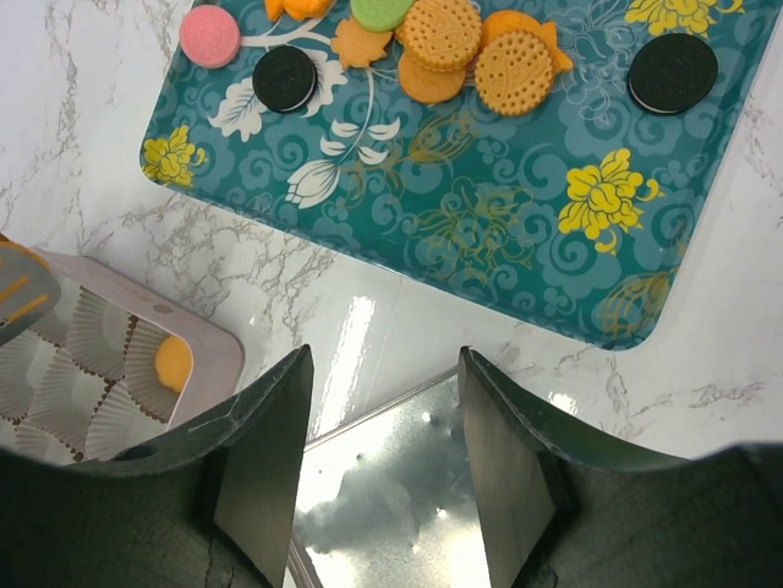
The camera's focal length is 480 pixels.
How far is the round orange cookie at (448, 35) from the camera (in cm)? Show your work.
True span ≈ 4.6 cm
Endpoints: (404, 35), (480, 35)
Apparent span = 480 - 404 = 76 px
Distance from the camera = focal length · true span / apparent span = 480 · 4.6 / 76 = 29.1 cm
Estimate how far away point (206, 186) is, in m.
0.360
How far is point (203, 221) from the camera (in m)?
0.363
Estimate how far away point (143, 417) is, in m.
0.332
